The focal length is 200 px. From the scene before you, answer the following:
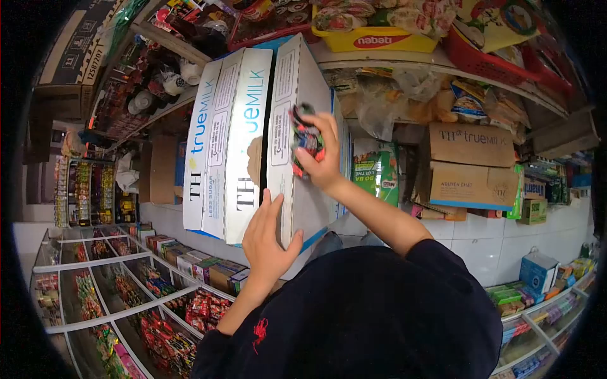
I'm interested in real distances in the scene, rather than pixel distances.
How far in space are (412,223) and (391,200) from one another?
2.367 feet

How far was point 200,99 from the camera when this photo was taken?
0.350m

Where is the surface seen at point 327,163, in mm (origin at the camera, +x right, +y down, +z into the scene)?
(25, -39, 268)

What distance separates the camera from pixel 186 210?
352mm

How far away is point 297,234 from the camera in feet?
0.916

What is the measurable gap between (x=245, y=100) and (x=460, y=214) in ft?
3.203

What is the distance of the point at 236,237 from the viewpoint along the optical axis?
31.7 centimetres

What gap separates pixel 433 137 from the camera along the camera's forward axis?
601mm

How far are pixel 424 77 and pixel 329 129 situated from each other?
60.8cm

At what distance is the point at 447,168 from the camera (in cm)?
57.5

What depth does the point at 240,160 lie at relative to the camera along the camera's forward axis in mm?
320

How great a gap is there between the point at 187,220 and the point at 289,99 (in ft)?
1.033

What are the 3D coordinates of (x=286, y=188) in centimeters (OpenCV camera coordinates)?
(-3.3, -0.4, 28.5)

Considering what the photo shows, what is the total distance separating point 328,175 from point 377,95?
1.864ft

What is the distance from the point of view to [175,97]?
1.984 ft

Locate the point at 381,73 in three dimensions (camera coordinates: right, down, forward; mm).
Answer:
(290, -472, 637)

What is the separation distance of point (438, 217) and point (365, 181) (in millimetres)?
443

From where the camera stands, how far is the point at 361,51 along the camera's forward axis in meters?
0.355
